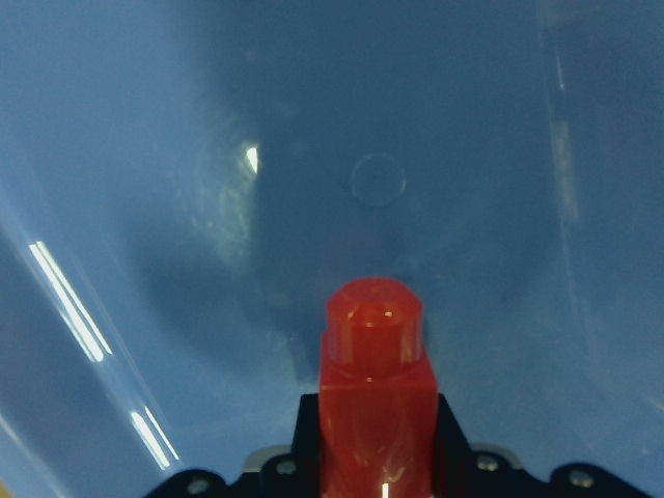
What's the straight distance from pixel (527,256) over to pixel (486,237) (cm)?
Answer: 1.8 cm
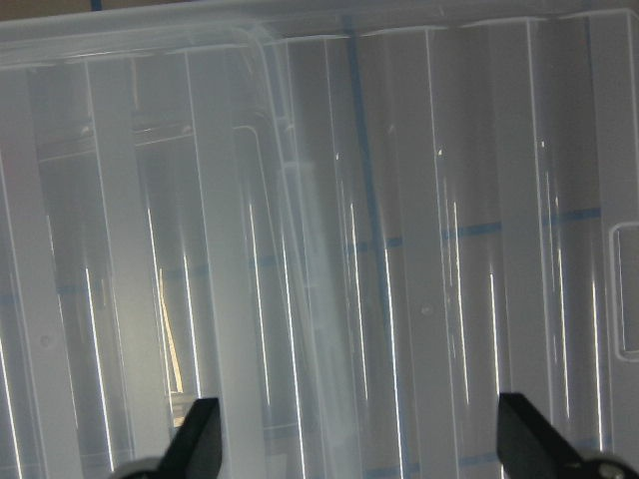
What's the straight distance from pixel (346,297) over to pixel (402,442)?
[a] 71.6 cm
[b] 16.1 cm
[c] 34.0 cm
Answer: b
